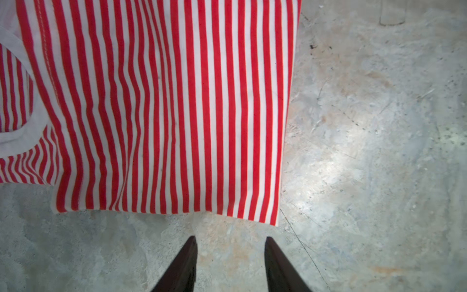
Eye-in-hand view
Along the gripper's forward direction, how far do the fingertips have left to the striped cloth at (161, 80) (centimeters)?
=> Roughly 9.6 cm.
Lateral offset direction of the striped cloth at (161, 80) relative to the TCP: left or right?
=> I'd say left.
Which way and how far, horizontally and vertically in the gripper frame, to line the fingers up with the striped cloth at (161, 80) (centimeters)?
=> You'd move 6.0 cm to the left and 7.3 cm up.
